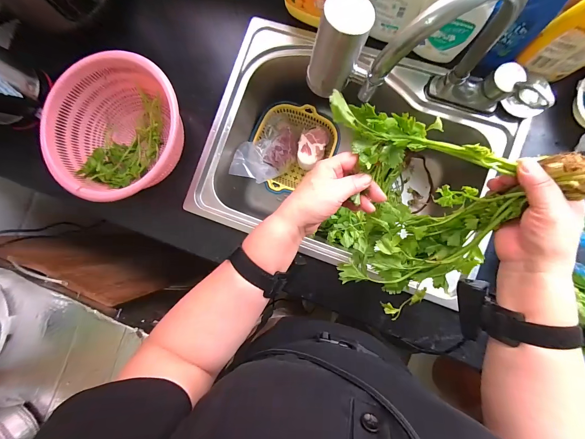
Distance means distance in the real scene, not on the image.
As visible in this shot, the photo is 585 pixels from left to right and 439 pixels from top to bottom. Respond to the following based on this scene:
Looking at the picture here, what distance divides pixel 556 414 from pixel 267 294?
30.2 centimetres

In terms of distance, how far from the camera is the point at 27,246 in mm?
671

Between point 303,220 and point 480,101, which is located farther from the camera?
point 480,101

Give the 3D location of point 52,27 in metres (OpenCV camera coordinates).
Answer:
(-0.503, -0.403, 0.564)

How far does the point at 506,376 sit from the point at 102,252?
3.334 feet

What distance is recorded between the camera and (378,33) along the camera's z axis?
51.1cm

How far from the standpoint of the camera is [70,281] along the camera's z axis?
598 mm

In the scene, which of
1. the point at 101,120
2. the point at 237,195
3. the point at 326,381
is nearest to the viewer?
the point at 326,381

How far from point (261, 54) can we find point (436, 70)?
0.35 m

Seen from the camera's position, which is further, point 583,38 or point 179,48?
point 179,48

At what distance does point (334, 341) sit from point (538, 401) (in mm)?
204

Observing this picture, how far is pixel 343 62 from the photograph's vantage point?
0.33 m

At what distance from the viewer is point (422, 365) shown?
3.727 ft

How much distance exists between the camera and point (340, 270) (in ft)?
1.22

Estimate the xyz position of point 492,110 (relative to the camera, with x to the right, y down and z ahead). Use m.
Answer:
(0.372, -0.203, 0.508)

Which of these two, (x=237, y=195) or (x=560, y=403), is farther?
(x=237, y=195)

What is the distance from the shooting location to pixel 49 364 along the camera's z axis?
1.776 ft

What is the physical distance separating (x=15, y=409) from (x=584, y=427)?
85.7 cm

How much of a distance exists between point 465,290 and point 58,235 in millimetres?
989

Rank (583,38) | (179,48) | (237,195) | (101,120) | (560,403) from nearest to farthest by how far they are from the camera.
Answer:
(560,403) < (583,38) < (101,120) < (237,195) < (179,48)

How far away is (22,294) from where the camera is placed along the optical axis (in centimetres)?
55.7

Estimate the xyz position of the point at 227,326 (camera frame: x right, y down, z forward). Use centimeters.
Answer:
(-7.3, 11.8, 30.1)

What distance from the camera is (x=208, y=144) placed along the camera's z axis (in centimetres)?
55.2
